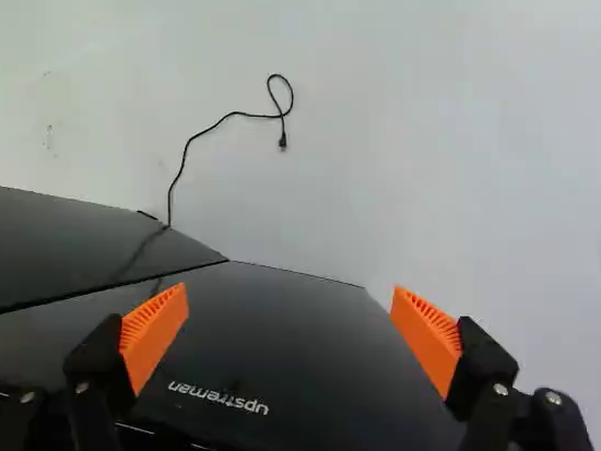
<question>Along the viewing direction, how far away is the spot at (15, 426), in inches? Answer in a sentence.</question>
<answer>From the lens, the spot at (15, 426) is about 3.2 inches away.</answer>
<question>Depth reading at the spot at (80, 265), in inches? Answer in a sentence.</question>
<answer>From the viewpoint of this photo, the spot at (80, 265) is 14.6 inches away.</answer>
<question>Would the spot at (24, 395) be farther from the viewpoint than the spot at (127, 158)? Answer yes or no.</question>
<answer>No.</answer>
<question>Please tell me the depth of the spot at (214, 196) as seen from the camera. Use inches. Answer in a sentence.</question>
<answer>Seen from the camera, the spot at (214, 196) lies at a depth of 38.4 inches.</answer>
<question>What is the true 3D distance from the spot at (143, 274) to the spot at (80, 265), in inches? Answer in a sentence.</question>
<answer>The direct distance between the spot at (143, 274) and the spot at (80, 265) works out to 3.9 inches.</answer>
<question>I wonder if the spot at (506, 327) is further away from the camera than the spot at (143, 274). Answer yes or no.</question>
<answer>Yes.</answer>
